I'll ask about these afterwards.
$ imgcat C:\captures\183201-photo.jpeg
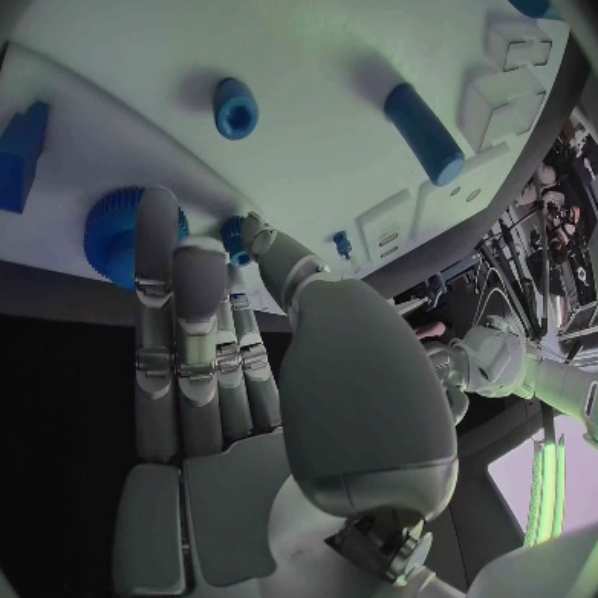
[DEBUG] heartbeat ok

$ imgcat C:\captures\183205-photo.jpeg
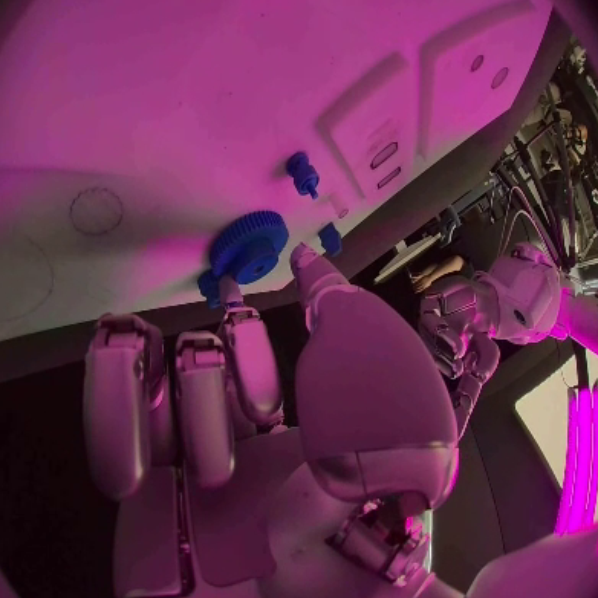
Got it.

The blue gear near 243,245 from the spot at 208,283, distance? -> About 0.043 m apart.
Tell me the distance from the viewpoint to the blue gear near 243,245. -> Maybe 0.128 m.
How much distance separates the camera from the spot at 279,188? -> The depth is 0.119 m.
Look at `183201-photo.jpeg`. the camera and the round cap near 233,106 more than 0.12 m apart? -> no
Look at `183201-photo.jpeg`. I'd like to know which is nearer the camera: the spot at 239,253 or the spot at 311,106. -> Closer: the spot at 311,106
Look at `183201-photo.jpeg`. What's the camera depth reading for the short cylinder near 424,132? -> About 0.062 m from the camera.
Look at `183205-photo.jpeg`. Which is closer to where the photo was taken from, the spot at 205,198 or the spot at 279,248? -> Should be the spot at 205,198.
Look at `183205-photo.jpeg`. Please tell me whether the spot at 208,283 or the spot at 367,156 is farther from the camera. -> I think the spot at 208,283.
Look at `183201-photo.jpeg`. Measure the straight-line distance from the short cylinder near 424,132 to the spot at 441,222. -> Approximately 0.223 m.
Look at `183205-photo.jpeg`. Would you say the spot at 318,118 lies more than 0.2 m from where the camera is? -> no
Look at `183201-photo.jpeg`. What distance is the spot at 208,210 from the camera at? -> 0.106 m or so.
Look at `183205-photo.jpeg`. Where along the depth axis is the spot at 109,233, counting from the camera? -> Roughly 0.067 m.
